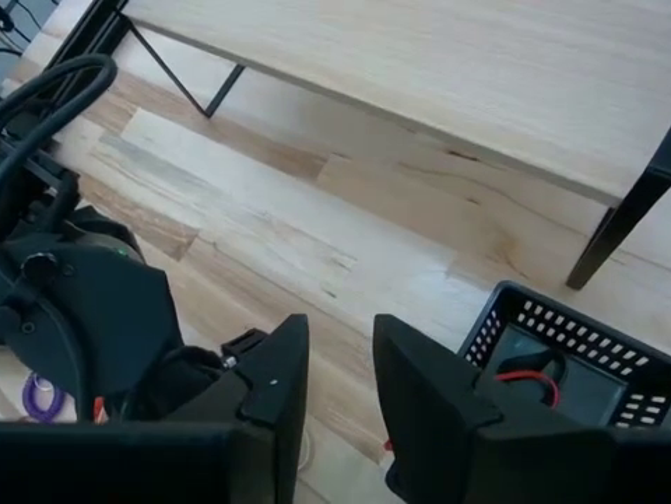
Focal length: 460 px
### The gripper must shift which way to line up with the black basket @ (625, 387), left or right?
Easy: right.

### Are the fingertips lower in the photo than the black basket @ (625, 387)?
No.

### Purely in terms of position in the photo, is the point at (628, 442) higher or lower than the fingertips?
The point at (628, 442) is lower in the photo.

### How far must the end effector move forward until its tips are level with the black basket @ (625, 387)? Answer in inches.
About 6.0 inches.

